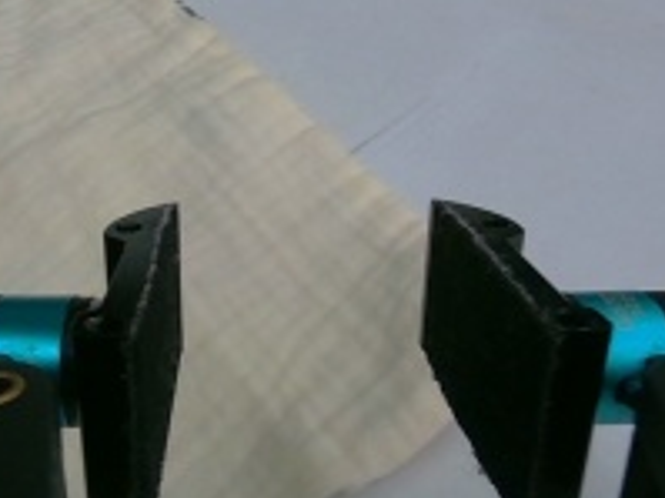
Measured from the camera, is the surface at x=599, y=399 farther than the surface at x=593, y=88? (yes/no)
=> no
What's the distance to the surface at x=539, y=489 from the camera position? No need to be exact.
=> 8 cm
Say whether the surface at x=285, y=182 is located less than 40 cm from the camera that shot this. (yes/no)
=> yes
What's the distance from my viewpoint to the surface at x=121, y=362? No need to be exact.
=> 7 cm
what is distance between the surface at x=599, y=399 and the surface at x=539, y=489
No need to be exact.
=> 1 cm
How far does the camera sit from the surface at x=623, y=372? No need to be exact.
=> 8 cm
